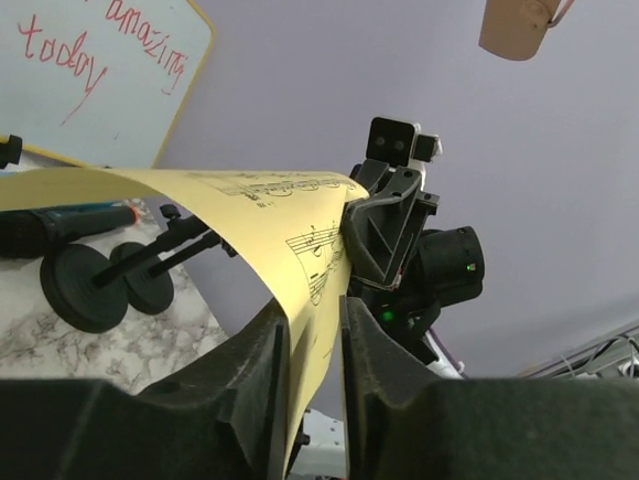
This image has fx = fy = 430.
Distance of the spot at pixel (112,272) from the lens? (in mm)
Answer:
Close to 509 millimetres.
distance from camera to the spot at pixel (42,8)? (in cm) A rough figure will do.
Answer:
Close to 46 centimetres.
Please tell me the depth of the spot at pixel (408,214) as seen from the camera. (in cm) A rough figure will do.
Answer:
The camera is 34 centimetres from the spot at pixel (408,214).
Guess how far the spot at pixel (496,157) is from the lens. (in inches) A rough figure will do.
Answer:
Maybe 28 inches.
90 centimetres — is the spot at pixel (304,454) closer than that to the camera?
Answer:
yes
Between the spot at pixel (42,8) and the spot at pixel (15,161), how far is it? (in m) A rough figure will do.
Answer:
Estimated: 0.16 metres.
